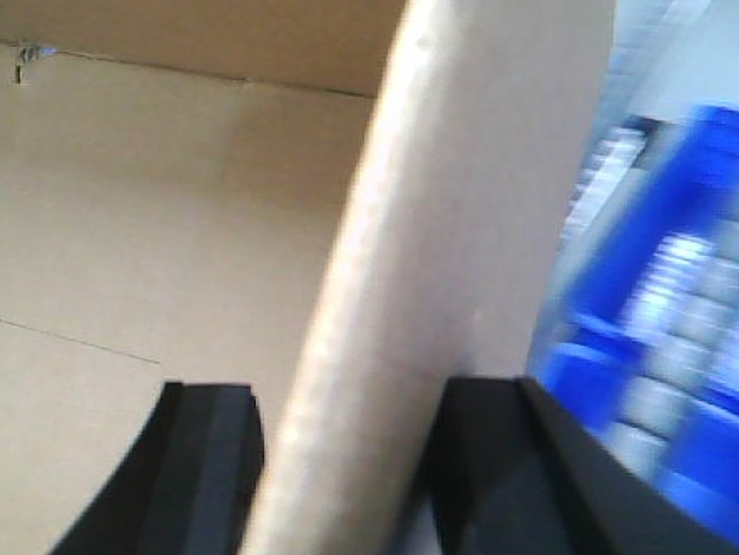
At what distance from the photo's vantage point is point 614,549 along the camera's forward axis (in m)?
0.07

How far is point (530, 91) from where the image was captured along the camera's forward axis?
5.00 inches

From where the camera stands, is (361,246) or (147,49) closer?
(361,246)

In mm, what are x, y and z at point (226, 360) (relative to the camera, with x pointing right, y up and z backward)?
(-56, -32, -330)

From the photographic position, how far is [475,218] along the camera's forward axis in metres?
0.11

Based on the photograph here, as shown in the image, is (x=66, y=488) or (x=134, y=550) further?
(x=66, y=488)

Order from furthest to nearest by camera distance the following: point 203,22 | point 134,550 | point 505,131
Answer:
point 203,22 → point 505,131 → point 134,550

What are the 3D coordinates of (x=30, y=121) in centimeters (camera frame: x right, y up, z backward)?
(-15.4, 7.1, -37.2)

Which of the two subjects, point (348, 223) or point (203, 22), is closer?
point (348, 223)

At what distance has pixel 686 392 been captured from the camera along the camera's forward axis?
55.7cm

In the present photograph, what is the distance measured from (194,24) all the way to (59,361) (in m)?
0.15

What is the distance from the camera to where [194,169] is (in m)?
0.35

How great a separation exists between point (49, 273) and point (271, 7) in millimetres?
161

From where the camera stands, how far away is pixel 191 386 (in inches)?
4.31

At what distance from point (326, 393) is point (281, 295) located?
25.4 cm

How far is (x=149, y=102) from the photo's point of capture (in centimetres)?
35.8

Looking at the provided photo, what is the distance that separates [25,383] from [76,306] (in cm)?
3.7

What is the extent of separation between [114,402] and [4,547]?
0.07m

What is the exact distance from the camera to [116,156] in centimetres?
35.8

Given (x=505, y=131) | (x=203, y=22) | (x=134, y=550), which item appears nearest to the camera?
(x=134, y=550)

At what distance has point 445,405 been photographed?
10.4 cm

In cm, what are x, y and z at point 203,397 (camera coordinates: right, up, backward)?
(-2.1, -1.5, -10.7)
